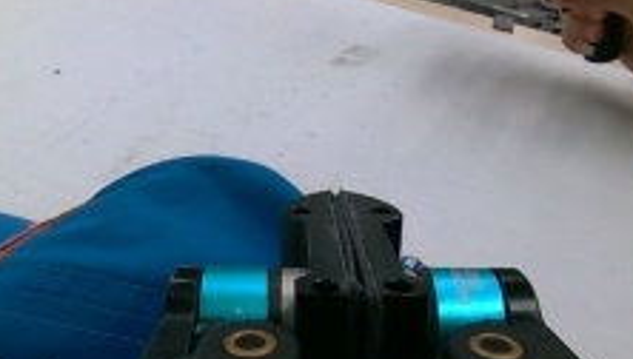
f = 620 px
What's the camera's distance to the spot at pixel 625,29?
=> I'd estimate 0.456m.
Tell me how much more distant the spot at pixel 523,263 is than the spot at pixel 317,309.
=> Roughly 0.212m.
What distance is there between the spot at pixel 300,286 and the cap at 27,303?
=> It's about 0.083m.
Quick one: the cap at 27,303 or the spot at pixel 380,155, which is farther out from the camera?
=> the spot at pixel 380,155
Could you estimate how far the spot at pixel 300,286 is from the camera?
=> Looks like 0.086m.
The spot at pixel 67,24 and the spot at pixel 203,141: which of them is farther from the lens?
=> The spot at pixel 67,24 is deeper.
Between the spot at pixel 380,155 and the spot at pixel 317,309, how far is it?
=> About 0.279m.
